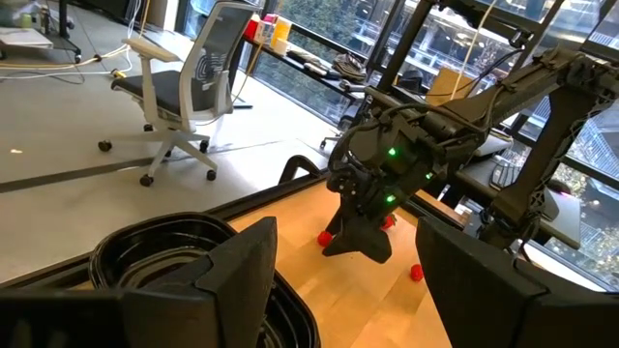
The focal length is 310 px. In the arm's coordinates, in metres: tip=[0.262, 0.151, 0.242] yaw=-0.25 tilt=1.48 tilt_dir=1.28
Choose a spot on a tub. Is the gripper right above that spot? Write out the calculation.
Tub: at (165, 252)
Going straight down, the gripper lands: below the image
Error right in the image ~ -0.099 m
Error up in the image ~ 0.195 m
Image right, in the arm's axes = (cos(yaw), sin(yaw)) = (cos(-0.25), sin(-0.25)) = (0.969, -0.247)
Image up, in the arm's axes = (-sin(yaw), cos(yaw)) = (0.247, 0.969)
Move = error right * image right + error up * image up = -0.099 * (0.969, -0.247) + 0.195 * (0.247, 0.969) = (-0.048, 0.213) m
New position = tip + move = (0.262, 0.151) + (-0.048, 0.213) = (0.214, 0.364) m
Length of the move = sqrt((-0.048)**2 + 0.213**2) = 0.218 m
Lined up (within 0.02 m)? 0.218 >= 0.02, so no
